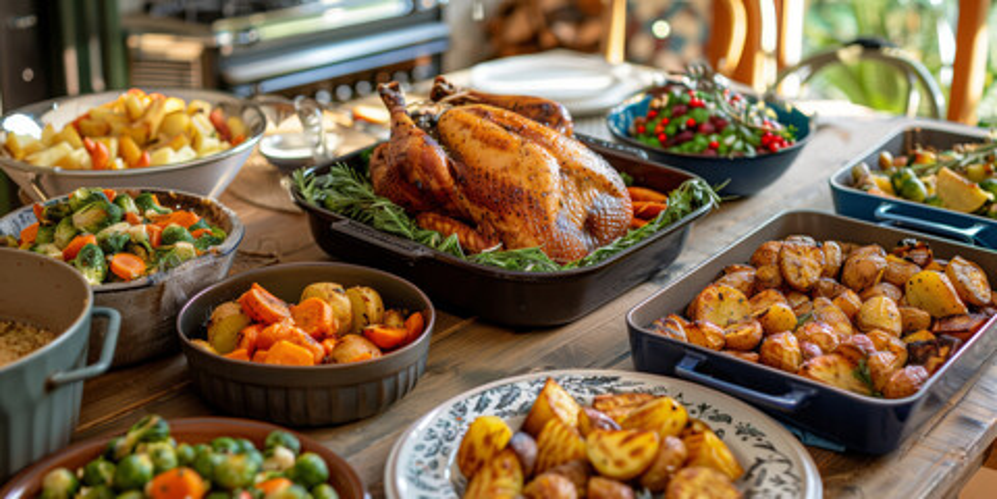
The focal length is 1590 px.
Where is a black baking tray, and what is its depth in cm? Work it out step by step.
Location: (499, 281)
Edge pixels: (329, 252), (678, 252)
Size in the image = 678 - 329 = 349 px
True size ≈ 33.2 cm
Depth = focal length × true size / size in the image = 1590 × 33.2 / 349 = 151.3 cm
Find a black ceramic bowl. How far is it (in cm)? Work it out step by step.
Location: (304, 381)
Edge pixels: (187, 356), (428, 350)
Size in the image = √((428 - 187)² + (356 - 350)²) = 241 px
True size ≈ 20.1 cm
Depth = focal length × true size / size in the image = 1590 × 20.1 / 241 = 132.6 cm
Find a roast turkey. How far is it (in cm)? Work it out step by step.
Location: (499, 175)
Edge pixels: (389, 140), (630, 217)
Size in the image = √((630 - 389)² + (217 - 140)²) = 253 px
True size ≈ 25.4 cm
Depth = focal length × true size / size in the image = 1590 × 25.4 / 253 = 159.6 cm
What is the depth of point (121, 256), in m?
1.400
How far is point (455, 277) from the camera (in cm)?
150.2
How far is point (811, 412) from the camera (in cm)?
132.2
